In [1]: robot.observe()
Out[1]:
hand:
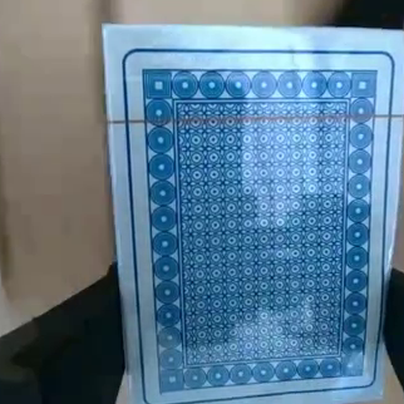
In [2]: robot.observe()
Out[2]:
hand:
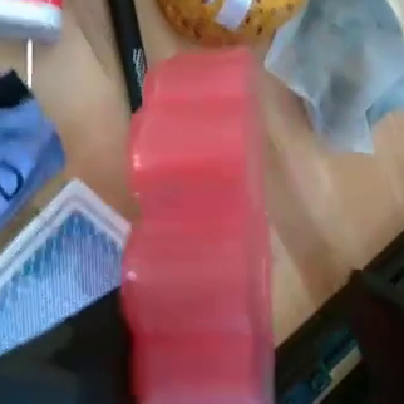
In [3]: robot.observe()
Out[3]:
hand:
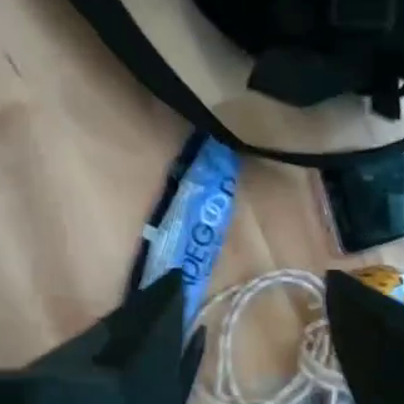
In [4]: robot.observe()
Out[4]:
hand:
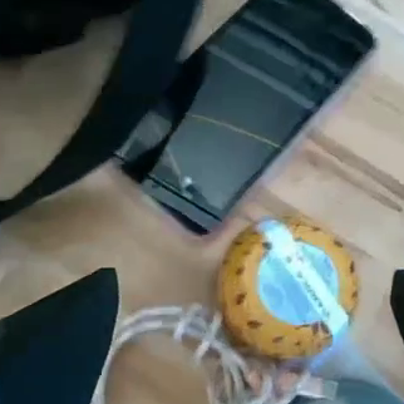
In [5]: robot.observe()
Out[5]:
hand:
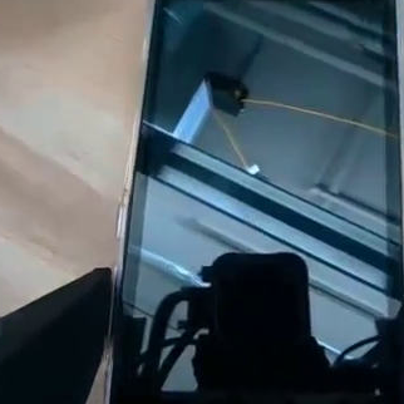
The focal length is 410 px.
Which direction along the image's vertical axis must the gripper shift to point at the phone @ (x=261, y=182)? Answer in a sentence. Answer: That's a move up.
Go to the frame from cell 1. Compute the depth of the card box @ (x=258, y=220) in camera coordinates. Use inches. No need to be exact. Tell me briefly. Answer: Maybe 4 in.
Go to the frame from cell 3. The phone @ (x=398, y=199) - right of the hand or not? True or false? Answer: True
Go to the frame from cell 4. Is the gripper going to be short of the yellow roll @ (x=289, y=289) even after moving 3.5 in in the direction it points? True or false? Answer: False
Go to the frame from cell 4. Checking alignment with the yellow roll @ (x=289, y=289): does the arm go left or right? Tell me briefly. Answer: Right, as far as I can tell.
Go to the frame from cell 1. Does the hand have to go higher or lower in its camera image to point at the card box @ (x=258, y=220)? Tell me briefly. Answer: Should be up.
